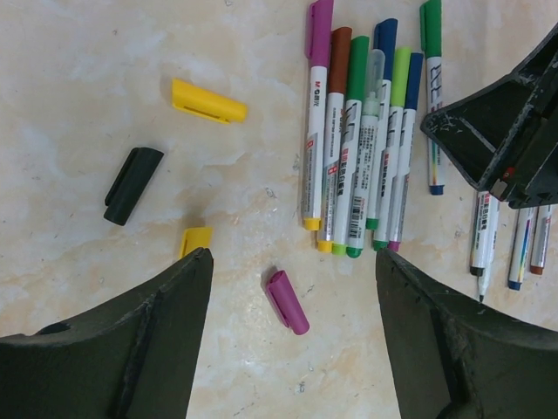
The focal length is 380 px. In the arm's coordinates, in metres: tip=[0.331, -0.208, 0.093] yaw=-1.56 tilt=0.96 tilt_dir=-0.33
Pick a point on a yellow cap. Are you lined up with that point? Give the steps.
Yellow cap: pixel (195, 100)
Going straight down, the gripper lands at: (234, 243)
Offset right in the picture ≈ -0.026 m
Offset up in the picture ≈ 0.076 m
Picture right, in the arm's axes = (cos(yaw), sin(yaw)) = (cos(-1.56), sin(-1.56)) = (0.011, -1.000)
Picture up, in the arm's axes = (-sin(yaw), cos(yaw)) = (1.000, 0.011)
Move = offset right × picture right + offset up × picture up = -0.026 × (0.011, -1.000) + 0.076 × (1.000, 0.011) = (0.076, 0.027) m
Goal = tip + move = (0.331, -0.208) + (0.076, 0.027) = (0.407, -0.181) m
Distance to move = √(0.076² + 0.027²) = 0.081 m
Lined up (within 0.02 m)? 0.081 ≥ 0.02, so no
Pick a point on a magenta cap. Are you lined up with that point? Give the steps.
Magenta cap: pixel (280, 291)
Going straight down, the gripper lands at: (234, 243)
Offset right in the picture ≈ 0.027 m
Offset up in the picture ≈ -0.029 m
Picture right, in the arm's axes = (cos(yaw), sin(yaw)) = (cos(-1.56), sin(-1.56)) = (0.011, -1.000)
Picture up, in the arm's axes = (-sin(yaw), cos(yaw)) = (1.000, 0.011)
Move = offset right × picture right + offset up × picture up = 0.027 × (0.011, -1.000) + (-0.029) × (1.000, 0.011) = (-0.029, -0.027) m
Goal = tip + move = (0.331, -0.208) + (-0.029, -0.027) = (0.302, -0.235) m
Distance to move = √((-0.029)² + (-0.027)²) = 0.040 m
Lined up (within 0.02 m)? 0.040 ≥ 0.02, so no
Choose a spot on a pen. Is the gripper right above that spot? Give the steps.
Pen: pixel (342, 34)
Going straight down, the gripper lands at: (234, 243)
Offset right in the picture ≈ 0.062 m
Offset up in the picture ≈ 0.128 m
Picture right, in the arm's axes = (cos(yaw), sin(yaw)) = (cos(-1.56), sin(-1.56)) = (0.011, -1.000)
Picture up, in the arm's axes = (-sin(yaw), cos(yaw)) = (1.000, 0.011)
Move = offset right × picture right + offset up × picture up = 0.062 × (0.011, -1.000) + 0.128 × (1.000, 0.011) = (0.129, -0.061) m
Goal = tip + move = (0.331, -0.208) + (0.129, -0.061) = (0.460, -0.269) m
Distance to move = √(0.129² + (-0.061)²) = 0.143 m
Lined up (within 0.02 m)? 0.143 ≥ 0.02, so no
